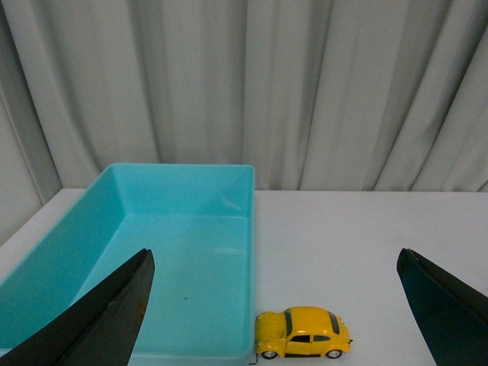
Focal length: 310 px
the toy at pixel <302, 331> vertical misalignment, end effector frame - down: 214 mm
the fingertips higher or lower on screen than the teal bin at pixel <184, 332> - higher
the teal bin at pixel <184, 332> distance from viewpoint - 360 mm
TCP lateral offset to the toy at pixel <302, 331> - right: 52 mm
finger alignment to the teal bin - left: 79 mm, then down: 260 mm
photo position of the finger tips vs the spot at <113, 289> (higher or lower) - higher
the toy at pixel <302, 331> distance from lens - 311 mm
